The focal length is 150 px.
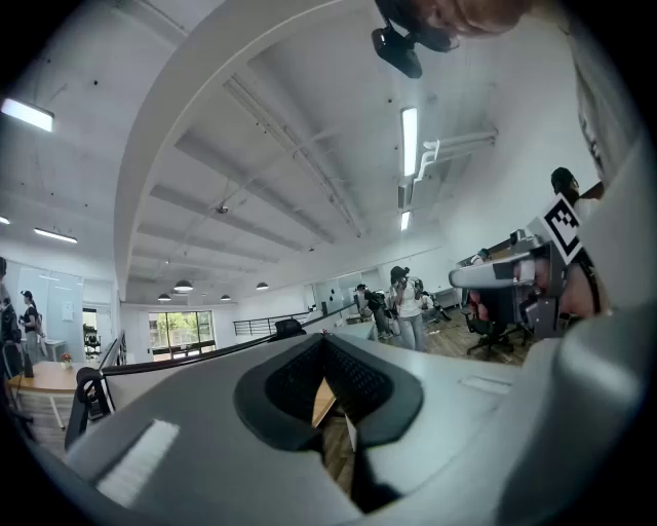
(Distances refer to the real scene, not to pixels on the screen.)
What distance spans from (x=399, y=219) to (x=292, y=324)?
205.23 inches

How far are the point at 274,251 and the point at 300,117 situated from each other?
537.0 centimetres

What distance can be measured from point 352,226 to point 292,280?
142.24 inches

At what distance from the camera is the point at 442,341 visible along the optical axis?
238.4 centimetres

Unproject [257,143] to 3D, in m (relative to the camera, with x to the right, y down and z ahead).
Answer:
(-1.068, -1.828, 1.960)

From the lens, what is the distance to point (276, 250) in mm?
6397

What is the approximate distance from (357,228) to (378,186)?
189.8cm

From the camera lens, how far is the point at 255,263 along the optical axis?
6.833m

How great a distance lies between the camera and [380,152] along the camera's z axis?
2.388m

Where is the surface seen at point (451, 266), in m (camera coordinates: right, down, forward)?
(4.542, 0.231, 4.703)

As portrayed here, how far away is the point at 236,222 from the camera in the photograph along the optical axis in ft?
12.748

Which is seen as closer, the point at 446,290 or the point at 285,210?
the point at 285,210

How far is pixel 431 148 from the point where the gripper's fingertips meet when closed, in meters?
2.649

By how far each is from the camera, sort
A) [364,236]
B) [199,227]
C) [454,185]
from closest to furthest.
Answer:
[454,185] → [199,227] → [364,236]

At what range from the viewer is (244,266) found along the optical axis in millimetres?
6908

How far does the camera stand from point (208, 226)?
3.696 m

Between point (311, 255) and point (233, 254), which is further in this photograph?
point (311, 255)

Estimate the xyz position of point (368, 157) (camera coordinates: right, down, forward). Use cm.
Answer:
(78.2, -189.6, 250.0)

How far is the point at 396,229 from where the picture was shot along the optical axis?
567.8cm

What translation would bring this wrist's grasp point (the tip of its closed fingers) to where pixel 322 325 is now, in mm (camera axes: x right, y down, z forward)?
(-56, 1057, 2413)

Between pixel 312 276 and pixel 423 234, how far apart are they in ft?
15.638

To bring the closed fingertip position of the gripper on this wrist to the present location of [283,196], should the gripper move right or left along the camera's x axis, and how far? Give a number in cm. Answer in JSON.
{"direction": "left", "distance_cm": 98.3}

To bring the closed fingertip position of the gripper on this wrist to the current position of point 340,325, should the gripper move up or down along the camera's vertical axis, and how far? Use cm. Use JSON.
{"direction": "down", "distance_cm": 137.6}

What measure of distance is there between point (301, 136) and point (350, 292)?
5491mm

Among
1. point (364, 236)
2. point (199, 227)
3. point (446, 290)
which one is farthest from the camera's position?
point (364, 236)

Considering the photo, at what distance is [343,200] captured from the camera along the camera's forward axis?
3.469 m

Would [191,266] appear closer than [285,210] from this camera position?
No
